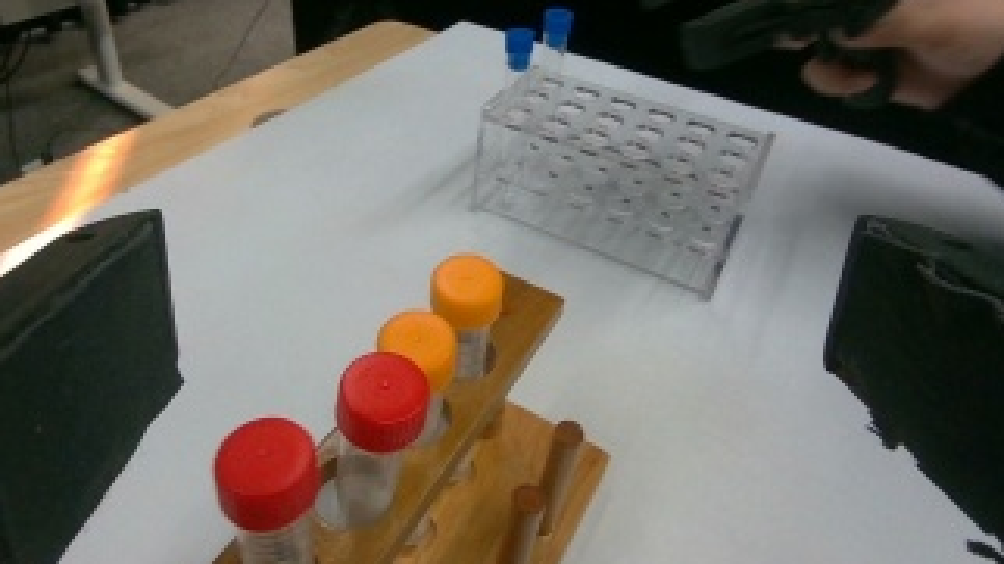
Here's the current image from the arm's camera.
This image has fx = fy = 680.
the red cap near (263, 468) grip opening: 2.1 cm
camera-to-red cap near (263, 468) distance: 13.6 cm
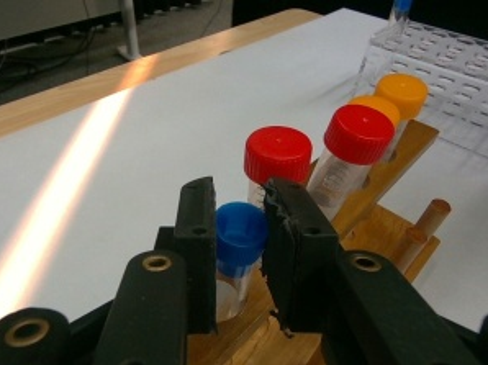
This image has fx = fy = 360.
camera-to-red cap near (277, 146) distance: 9.6 cm
